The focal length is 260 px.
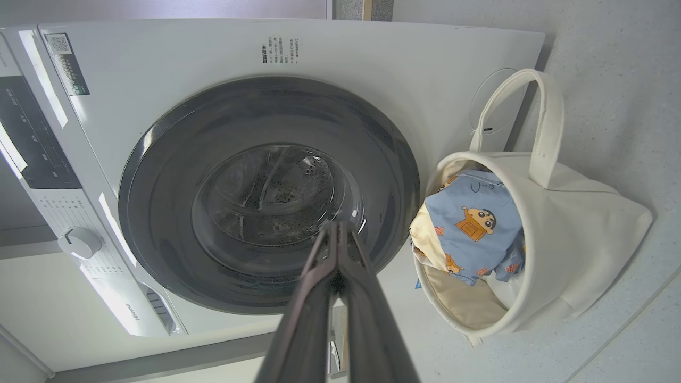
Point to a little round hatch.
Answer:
[497,106]

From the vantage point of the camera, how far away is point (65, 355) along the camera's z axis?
4.579ft

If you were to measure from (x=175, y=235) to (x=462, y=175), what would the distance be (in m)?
0.48

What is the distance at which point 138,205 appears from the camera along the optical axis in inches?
14.42

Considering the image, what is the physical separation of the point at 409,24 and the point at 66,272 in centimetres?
165.2

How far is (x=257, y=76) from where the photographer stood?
348mm

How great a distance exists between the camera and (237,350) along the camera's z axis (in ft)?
5.49

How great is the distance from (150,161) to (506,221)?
0.49 metres

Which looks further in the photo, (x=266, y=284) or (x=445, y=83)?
(x=266, y=284)

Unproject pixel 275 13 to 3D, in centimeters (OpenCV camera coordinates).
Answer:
(-25.6, -74.4, 107.8)

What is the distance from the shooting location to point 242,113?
331 millimetres

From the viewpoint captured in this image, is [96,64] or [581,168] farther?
[581,168]

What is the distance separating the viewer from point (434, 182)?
0.47m

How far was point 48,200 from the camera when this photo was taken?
37.9 centimetres

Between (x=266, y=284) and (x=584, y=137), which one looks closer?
(x=584, y=137)

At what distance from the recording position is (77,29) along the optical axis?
28.1 cm

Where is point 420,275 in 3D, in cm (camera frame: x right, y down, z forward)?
(17.2, 17.5, 53.5)

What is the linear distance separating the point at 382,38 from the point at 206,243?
45.3cm
